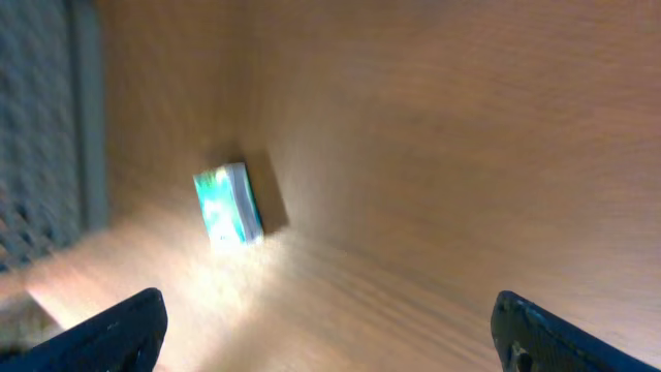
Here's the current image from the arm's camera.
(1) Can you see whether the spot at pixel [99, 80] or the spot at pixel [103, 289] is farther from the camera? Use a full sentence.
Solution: Comparing the spot at pixel [99, 80] with the spot at pixel [103, 289], the object at greater depth is the spot at pixel [103, 289].
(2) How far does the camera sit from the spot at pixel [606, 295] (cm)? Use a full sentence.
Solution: The camera is separated from the spot at pixel [606, 295] by 19.0 cm.
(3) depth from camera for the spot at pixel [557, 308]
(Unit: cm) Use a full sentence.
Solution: From the viewpoint of this photo, the spot at pixel [557, 308] is 20.5 cm away.
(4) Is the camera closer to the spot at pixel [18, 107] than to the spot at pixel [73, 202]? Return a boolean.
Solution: true
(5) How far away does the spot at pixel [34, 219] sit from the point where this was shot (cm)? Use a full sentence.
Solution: From where the picture was taken, the spot at pixel [34, 219] is about 40.6 cm away.
